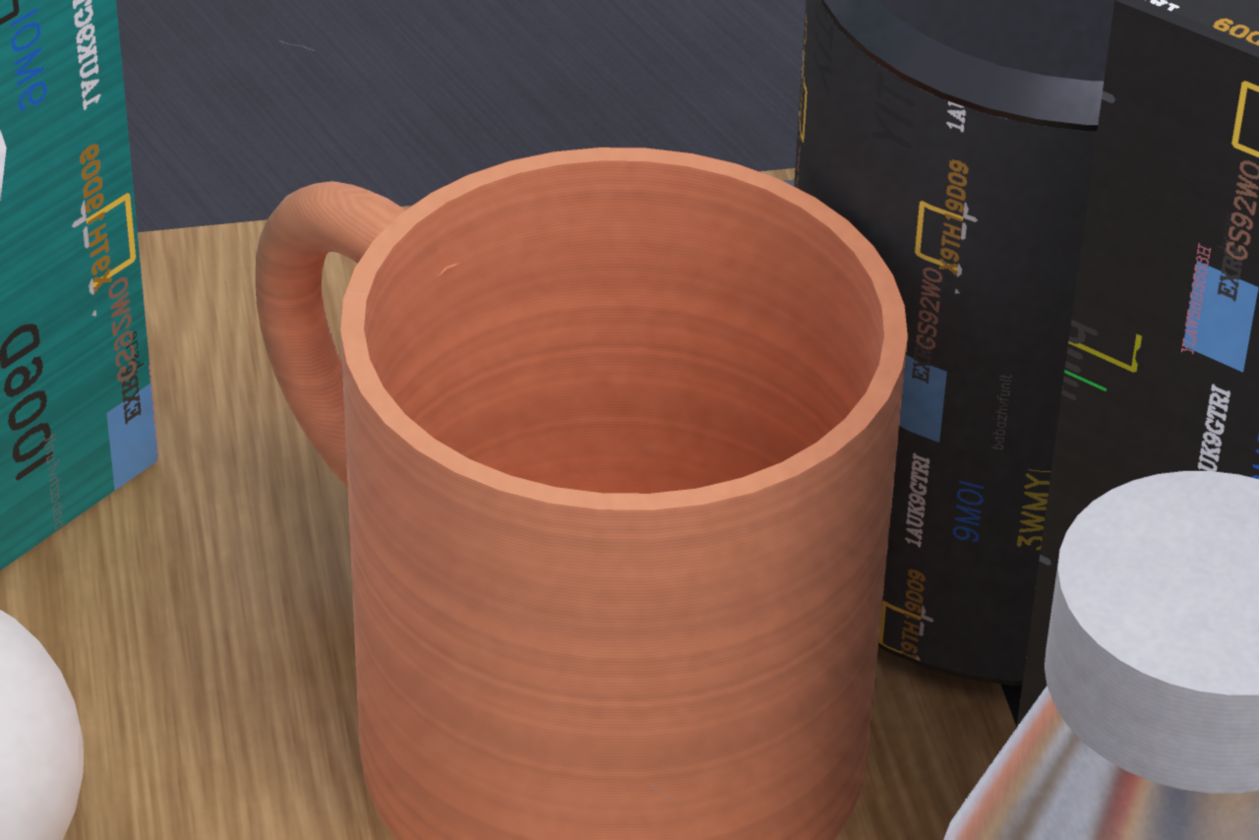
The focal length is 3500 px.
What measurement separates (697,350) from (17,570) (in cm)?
11.2

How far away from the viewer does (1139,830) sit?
12.96 inches

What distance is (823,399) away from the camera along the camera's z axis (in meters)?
0.490

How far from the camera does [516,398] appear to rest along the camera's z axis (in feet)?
1.661

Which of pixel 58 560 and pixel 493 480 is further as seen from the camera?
pixel 58 560

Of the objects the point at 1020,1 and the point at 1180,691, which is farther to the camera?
the point at 1020,1

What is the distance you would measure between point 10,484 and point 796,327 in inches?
4.86

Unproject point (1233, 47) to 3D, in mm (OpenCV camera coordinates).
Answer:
(61, -38, 354)

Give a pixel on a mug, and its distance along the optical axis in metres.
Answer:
(602, 385), 0.509 metres

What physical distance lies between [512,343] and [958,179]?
0.248 ft

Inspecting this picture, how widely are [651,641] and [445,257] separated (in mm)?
68

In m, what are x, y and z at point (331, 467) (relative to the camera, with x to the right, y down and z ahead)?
(-0.044, 0.007, 0.522)

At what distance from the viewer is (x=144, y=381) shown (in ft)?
1.766

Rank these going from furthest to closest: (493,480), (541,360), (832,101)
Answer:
(541,360), (832,101), (493,480)

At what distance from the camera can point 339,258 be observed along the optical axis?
0.591 m

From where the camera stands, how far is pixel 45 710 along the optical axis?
461 millimetres

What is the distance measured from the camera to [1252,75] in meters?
0.354

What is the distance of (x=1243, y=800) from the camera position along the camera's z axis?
32.7 centimetres
